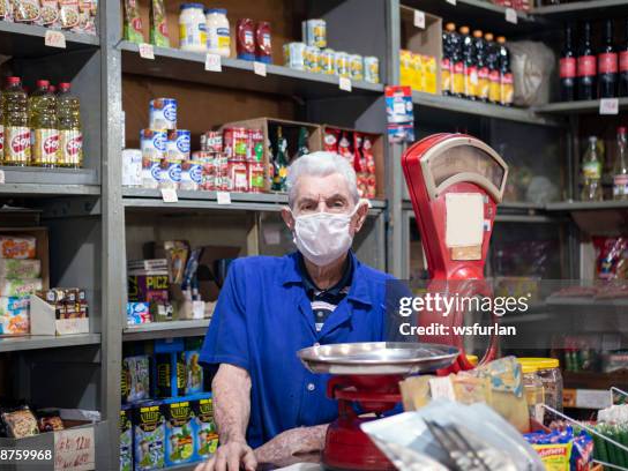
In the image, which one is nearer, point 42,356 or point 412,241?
point 42,356

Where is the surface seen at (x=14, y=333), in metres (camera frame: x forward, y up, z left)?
(3.21, -0.33, 1.01)

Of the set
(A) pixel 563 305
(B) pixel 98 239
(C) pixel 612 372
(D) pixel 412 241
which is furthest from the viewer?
(D) pixel 412 241

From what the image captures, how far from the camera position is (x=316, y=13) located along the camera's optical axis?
185 inches

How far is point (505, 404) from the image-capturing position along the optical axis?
1647 mm

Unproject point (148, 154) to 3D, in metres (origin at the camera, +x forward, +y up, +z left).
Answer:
(3.46, 0.30, 0.60)

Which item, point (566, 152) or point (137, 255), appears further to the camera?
point (566, 152)

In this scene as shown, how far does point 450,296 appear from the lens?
2.15m

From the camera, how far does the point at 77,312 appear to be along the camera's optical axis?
3.26 meters

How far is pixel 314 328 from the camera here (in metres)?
2.45

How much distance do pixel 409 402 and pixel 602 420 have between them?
65cm

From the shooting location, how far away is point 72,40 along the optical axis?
10.5 feet

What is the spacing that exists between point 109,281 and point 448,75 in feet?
7.34

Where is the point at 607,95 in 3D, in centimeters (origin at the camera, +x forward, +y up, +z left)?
(503, 75, -156)

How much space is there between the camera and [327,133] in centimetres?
414

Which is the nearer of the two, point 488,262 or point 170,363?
point 170,363

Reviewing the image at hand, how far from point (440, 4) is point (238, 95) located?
1.16 meters

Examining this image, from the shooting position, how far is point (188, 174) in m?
3.55

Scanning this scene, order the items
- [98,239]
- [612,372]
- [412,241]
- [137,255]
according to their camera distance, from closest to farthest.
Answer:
[612,372] → [98,239] → [137,255] → [412,241]

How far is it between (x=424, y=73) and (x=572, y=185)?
148 centimetres

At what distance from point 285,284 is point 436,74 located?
8.04 ft

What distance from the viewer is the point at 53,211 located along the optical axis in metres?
3.47

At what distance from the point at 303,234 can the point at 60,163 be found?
3.79ft
